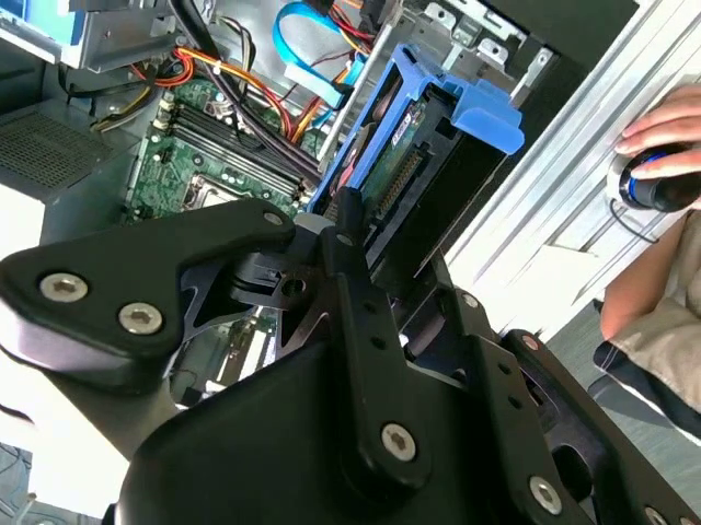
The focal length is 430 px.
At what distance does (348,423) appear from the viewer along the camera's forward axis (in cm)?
6.7

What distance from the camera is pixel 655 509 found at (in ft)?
0.257

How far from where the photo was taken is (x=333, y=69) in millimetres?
390

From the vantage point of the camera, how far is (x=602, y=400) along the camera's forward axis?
28.89 inches

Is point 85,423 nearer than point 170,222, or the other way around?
point 85,423

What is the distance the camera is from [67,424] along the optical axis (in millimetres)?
64

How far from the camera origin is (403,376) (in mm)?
78

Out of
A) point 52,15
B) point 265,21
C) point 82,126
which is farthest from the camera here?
point 82,126

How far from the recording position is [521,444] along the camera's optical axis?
0.247 ft

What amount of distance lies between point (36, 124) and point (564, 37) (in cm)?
40.5

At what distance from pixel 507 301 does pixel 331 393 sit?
48.3cm

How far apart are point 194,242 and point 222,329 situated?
43.8 cm

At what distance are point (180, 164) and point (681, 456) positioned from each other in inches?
99.64

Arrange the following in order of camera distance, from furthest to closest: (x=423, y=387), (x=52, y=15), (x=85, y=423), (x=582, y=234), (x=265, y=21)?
(x=582, y=234)
(x=265, y=21)
(x=52, y=15)
(x=423, y=387)
(x=85, y=423)

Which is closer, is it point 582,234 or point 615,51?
point 615,51

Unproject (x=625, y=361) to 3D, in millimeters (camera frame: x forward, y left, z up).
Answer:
(540, -348, -128)

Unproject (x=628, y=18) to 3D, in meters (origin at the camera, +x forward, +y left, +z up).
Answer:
(0.209, -0.136, 0.118)

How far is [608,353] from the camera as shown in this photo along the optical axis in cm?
55.8

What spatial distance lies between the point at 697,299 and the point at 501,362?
1.904 ft

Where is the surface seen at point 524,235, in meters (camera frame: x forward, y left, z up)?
(0.472, -0.191, 0.026)

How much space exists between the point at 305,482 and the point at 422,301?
0.080m

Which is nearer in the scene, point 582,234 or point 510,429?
point 510,429

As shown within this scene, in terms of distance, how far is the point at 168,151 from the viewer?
1.379ft
